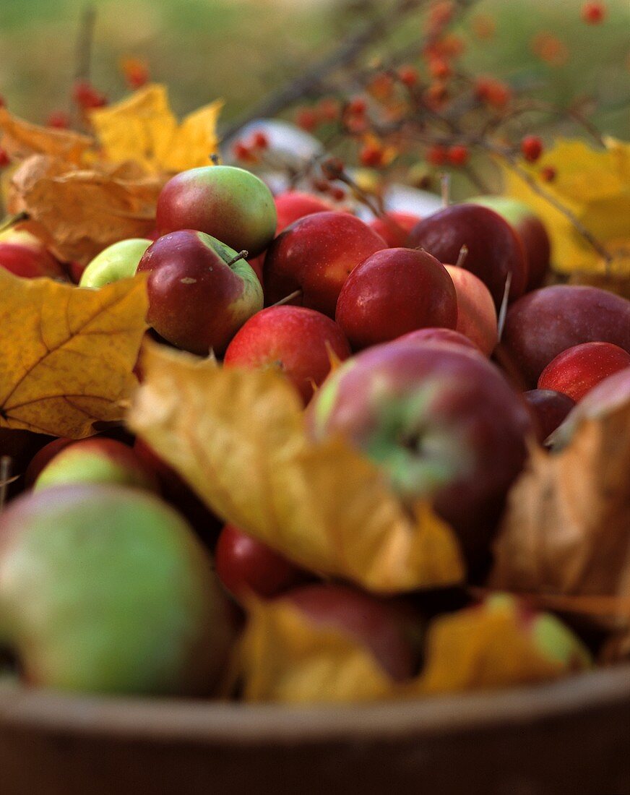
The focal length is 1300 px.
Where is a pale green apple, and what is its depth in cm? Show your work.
Pixel: (114, 262)
Opposite edges: (79, 285), (151, 240)
Apparent size = sqrt((151 - 79)**2 + (285 - 240)**2) = 85 px
Physical size ~ 4.0 cm
Depth = focal length * physical size / apparent size = 1300 * 4.0 / 85 = 61.2 cm
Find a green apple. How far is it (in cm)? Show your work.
Pixel: (97, 465)
Opposite edges: (47, 465), (157, 476)
Apparent size = sqrt((157 - 47)**2 + (476 - 465)**2) = 111 px
Physical size ~ 4.3 cm
Depth = focal length * physical size / apparent size = 1300 * 4.3 / 111 = 50.4 cm
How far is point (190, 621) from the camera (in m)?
0.436
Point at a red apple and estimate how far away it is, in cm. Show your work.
Pixel: (432, 429)
Opposite edges: (343, 364), (510, 485)
Apparent size = sqrt((510 - 343)**2 + (485 - 364)**2) = 206 px
Physical size ~ 7.1 cm
Depth = focal length * physical size / apparent size = 1300 * 7.1 / 206 = 44.8 cm
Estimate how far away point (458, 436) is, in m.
0.449
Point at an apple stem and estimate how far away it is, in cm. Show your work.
Pixel: (503, 305)
Opposite edges: (499, 341), (510, 271)
Apparent size = sqrt((510 - 499)**2 + (341 - 271)**2) = 71 px
Physical size ~ 3.5 cm
Depth = focal length * physical size / apparent size = 1300 * 3.5 / 71 = 64.1 cm
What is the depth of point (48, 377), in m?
0.555
